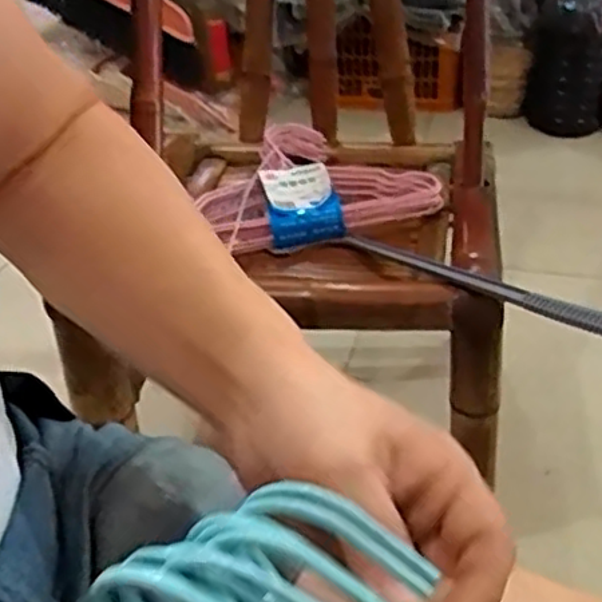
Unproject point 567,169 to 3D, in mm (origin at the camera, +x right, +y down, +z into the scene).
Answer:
(543, -268, 1470)

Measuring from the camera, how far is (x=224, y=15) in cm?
168.8

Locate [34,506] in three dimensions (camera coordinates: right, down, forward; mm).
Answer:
(-121, 95, 385)

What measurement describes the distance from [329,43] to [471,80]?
182 mm

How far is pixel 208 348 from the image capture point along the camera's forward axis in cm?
31.9

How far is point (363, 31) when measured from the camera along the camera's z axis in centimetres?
156.3

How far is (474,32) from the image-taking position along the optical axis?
2.559 feet

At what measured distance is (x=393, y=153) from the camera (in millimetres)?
860

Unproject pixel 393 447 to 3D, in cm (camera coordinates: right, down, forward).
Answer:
(3.4, 5.2, 27.2)

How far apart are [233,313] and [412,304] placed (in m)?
0.365

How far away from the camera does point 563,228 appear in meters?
1.314

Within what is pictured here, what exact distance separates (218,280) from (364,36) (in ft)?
4.440

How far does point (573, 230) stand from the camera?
4.232 feet

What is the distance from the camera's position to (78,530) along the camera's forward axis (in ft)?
1.272

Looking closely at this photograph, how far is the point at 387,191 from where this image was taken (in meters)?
0.790
